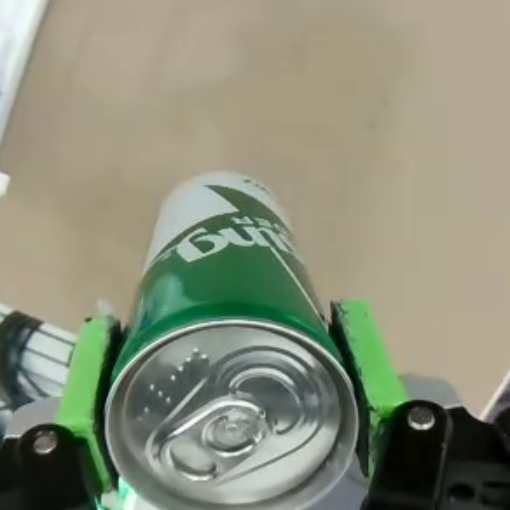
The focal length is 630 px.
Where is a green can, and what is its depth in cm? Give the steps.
Pixel: (231, 407)
Opposite edges: (107, 400), (322, 315)
Size in pixels = √((322 − 107)² + (400 − 315)²) = 231 px
Physical size ≈ 4.5 cm
Depth = focal length × physical size ÷ size in pixels = 630 × 4.5 ÷ 231 = 12.3 cm
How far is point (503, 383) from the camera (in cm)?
55.9
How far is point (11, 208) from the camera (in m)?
0.48
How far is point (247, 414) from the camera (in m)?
0.11
